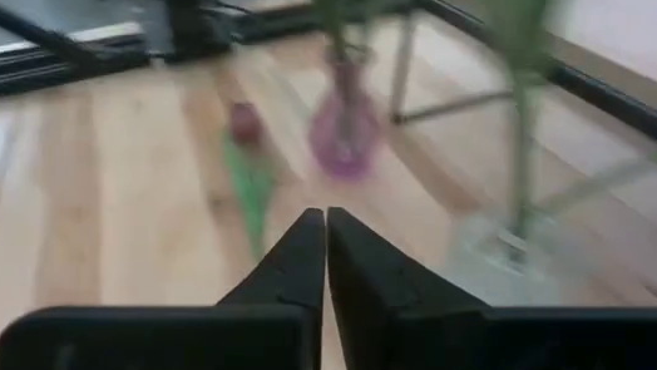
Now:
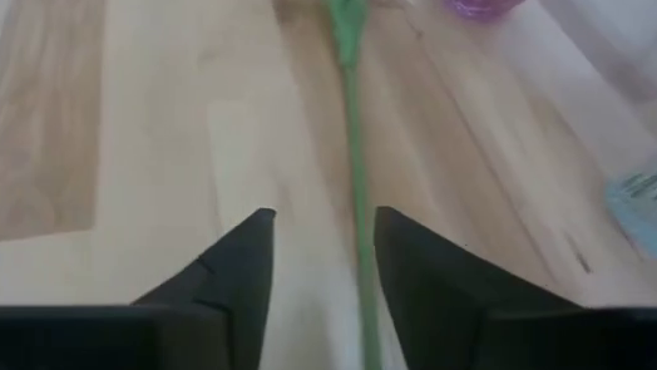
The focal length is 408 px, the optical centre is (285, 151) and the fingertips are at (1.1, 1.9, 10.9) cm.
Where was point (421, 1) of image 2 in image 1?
[310, 174]
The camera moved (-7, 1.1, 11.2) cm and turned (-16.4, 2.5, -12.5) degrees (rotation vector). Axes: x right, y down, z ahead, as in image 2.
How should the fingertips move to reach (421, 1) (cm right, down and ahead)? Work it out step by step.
Same point in image 1: (310, 174)
Lens distortion: small
With the camera's turn undone = (310, 174) rotated by (16.4, -2.5, 12.5) degrees = (300, 60)
Shift in x = 300 - 421 = -121 px
Pixels from centre = 300 - 285 = 15 px
Depth = (focal length * move right - pixels from centre * move ahead) / shift = (408 * (-7) - 15 * 11.2) / (-121) = (-2856 - 168) / (-121) = -3024 / (-121) = 25.0 cm
Right of the camera = (x - centre x) * depth / focal length = (421 - 285) * 25.0 / 408 = 8.3 cm
Down from the camera = (y - centre y) * depth / focal length = (1 - 151) * 25.0 / 408 = -9.2 cm
From the fingertips = (right, down, depth) - fingertips = (8.3, -9.2, 25.0) - (1.1, 1.9, 10.9) = (7.2, -11.1, 14.1) cm
Between the fingers? no
